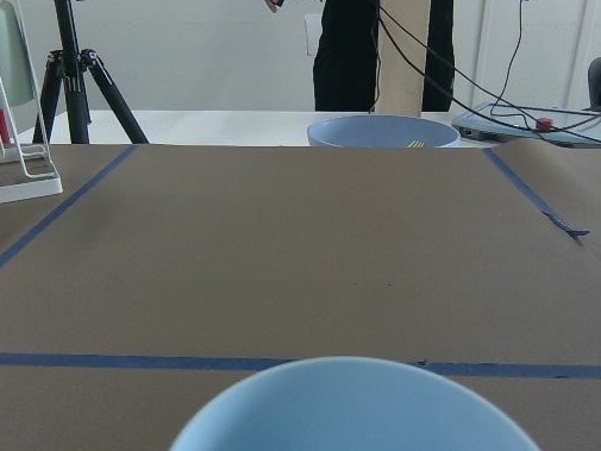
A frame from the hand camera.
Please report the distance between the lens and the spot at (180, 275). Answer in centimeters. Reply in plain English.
35.7 cm.

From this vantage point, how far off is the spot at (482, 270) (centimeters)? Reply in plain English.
The spot at (482, 270) sits about 36.4 cm away.

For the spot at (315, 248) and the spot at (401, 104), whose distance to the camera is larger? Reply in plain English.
The spot at (401, 104) is deeper.

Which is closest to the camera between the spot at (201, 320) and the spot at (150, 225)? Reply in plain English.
I'd say the spot at (201, 320).

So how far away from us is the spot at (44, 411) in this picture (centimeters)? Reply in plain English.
The camera is 24.3 cm from the spot at (44, 411).

